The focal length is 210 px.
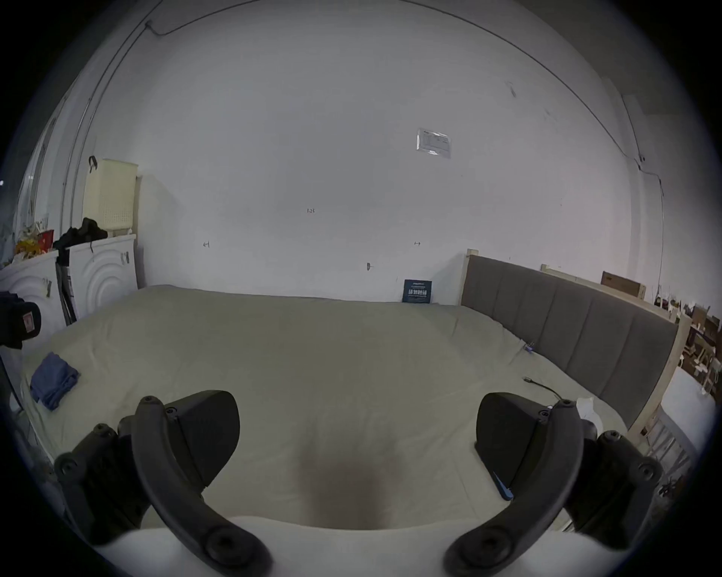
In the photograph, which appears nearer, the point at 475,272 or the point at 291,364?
the point at 291,364

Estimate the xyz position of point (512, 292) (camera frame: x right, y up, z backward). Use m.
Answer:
(0.650, -0.016, -0.771)

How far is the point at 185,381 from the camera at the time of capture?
369mm

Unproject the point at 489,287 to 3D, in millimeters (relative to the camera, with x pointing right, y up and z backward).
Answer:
(635, 5, -941)

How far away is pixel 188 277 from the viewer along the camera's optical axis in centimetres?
107.6

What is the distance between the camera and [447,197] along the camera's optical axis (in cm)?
113.3

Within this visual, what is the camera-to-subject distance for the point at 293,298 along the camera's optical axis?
1.07m

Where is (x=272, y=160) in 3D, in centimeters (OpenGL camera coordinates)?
(-48.7, 70.9, -97.8)

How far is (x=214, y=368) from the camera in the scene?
443 mm

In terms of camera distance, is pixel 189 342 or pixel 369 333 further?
pixel 369 333

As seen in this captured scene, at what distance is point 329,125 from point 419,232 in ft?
2.65

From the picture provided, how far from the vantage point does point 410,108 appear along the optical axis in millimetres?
966

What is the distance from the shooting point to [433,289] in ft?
4.15

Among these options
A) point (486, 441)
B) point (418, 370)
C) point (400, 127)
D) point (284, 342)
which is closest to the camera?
point (486, 441)

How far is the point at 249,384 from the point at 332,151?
1142mm

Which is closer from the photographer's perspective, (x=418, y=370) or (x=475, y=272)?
(x=418, y=370)

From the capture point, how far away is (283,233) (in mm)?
1090

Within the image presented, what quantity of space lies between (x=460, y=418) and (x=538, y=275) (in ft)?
2.04

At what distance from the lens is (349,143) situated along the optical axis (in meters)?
1.00

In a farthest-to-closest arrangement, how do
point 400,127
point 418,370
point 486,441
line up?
point 400,127
point 418,370
point 486,441

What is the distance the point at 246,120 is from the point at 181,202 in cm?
64.7

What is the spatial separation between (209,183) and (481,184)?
66.39 inches

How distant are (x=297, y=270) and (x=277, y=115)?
935 millimetres
